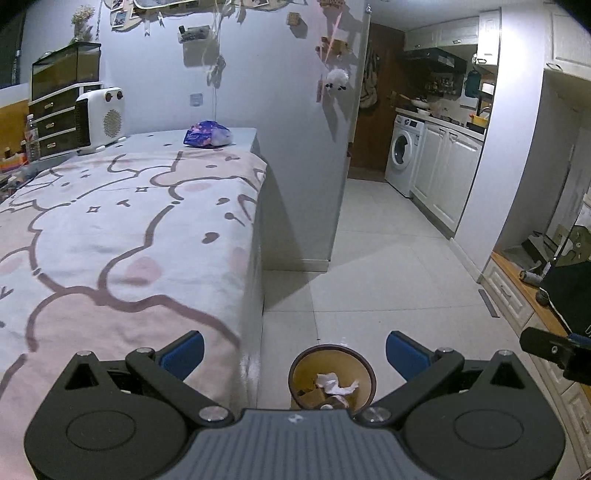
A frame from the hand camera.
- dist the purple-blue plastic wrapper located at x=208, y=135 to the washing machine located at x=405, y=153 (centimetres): 244
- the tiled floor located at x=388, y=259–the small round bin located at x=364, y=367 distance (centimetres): 107
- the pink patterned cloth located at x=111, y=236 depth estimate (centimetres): 29
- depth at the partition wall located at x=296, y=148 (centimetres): 111
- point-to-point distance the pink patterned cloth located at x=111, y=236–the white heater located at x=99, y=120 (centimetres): 75
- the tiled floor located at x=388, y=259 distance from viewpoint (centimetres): 168
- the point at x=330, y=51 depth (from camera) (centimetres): 83
